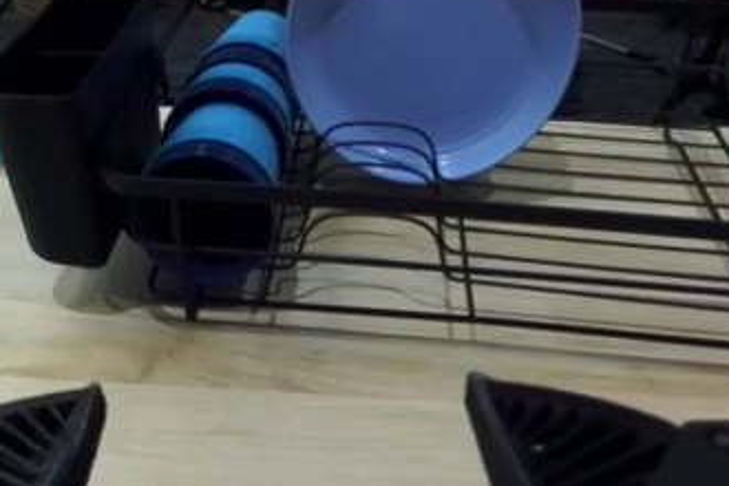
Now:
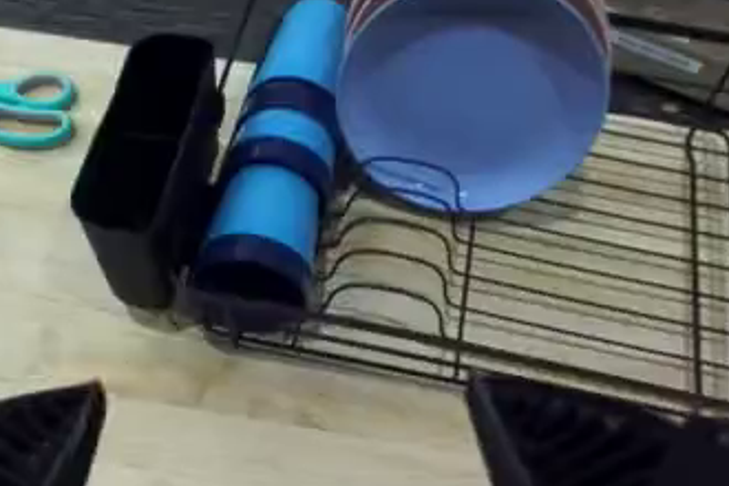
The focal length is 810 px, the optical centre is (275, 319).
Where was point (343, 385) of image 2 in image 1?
[332, 350]
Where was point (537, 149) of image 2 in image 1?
[515, 97]
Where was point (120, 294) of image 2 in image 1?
[39, 244]
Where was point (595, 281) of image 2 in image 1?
[610, 242]
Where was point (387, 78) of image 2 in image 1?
[341, 36]
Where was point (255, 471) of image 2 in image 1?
[225, 444]
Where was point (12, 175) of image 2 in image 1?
out of view
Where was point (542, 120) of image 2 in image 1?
[514, 62]
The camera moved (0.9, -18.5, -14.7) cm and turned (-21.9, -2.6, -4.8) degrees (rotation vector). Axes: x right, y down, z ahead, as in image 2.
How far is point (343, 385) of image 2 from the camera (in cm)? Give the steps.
In image 1: (332, 350)
Lens distortion: small
Corrected for the turn = (332, 350) rotated by (21.9, 2.6, 4.8) degrees = (385, 35)
Shift in y = 35 − 385 = -350 px
Pixels from centre = 35 − 319 = -284 px
Depth = (focal length × move down − pixels from centre × move ahead) / shift = (810 × (-18.5) − (-284) × (-14.7)) / (-350) = (-14985 − 4174.8) / (-350) = -19159.8 / (-350) = 54.7 cm
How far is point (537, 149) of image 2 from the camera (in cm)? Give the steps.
In image 1: (515, 97)
Lens distortion: small
Corrected for the turn = (515, 97) rotated by (21.9, 2.6, 4.8) degrees = (647, -274)
Shift in y = -274 − 149 = -423 px
Pixels from centre = -274 − 319 = -593 px
Depth = (focal length × move down − pixels from centre × move ahead) / shift = (810 × (-18.5) − (-593) × (-14.7)) / (-423) = (-14985 − 8717.1) / (-423) = -23702.1 / (-423) = 56.0 cm
